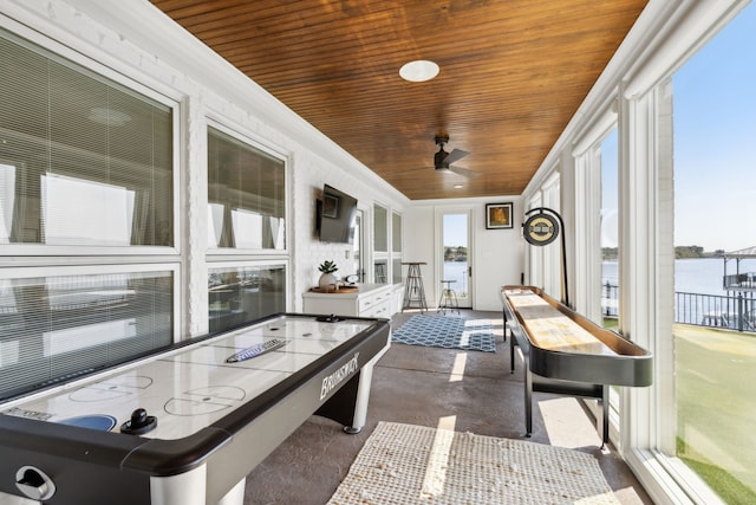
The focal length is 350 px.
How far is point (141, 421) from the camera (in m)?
1.021
